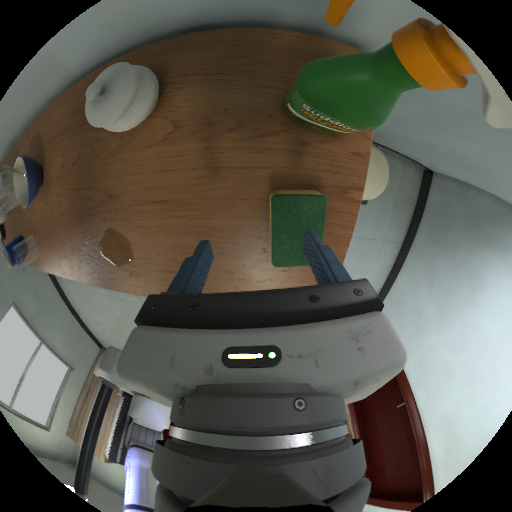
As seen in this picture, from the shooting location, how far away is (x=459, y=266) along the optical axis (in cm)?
57.6

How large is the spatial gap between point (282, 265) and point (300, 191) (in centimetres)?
9.6

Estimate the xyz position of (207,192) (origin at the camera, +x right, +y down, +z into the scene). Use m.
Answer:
(-0.062, -0.081, 0.214)

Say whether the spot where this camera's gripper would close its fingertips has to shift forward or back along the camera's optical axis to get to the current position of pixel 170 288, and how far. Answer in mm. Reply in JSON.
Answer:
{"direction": "back", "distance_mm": 60}

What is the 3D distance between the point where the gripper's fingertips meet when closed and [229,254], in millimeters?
106

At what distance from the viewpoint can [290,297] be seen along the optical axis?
2.84 inches

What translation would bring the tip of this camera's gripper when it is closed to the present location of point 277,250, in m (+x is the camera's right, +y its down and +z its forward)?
(0.025, 0.004, 0.057)

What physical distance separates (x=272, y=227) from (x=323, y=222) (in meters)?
0.06

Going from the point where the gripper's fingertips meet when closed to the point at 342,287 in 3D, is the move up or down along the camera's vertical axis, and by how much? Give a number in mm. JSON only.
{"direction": "down", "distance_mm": 25}

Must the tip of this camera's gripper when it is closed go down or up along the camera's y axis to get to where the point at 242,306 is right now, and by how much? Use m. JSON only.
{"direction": "down", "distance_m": 0.031}

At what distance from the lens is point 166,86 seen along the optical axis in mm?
133

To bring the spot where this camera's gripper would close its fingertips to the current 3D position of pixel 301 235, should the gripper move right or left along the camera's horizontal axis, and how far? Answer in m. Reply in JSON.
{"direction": "right", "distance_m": 0.053}

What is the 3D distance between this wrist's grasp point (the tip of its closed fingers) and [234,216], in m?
0.08

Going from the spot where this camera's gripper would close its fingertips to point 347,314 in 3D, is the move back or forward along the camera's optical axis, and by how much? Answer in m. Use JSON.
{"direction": "back", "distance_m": 0.103}

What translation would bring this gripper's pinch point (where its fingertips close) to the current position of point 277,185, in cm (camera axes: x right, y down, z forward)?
(2.5, -7.6, 4.5)

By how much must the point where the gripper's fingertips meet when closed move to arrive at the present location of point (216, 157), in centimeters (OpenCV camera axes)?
(-4.8, -10.8, 2.7)

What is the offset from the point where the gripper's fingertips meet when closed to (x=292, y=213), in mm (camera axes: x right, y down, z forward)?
(40, -37, 31)

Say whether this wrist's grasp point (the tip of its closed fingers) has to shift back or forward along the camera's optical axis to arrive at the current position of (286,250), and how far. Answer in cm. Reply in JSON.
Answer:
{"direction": "forward", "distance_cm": 5.6}

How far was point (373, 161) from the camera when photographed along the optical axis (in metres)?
0.54

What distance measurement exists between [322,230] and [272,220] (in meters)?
0.06
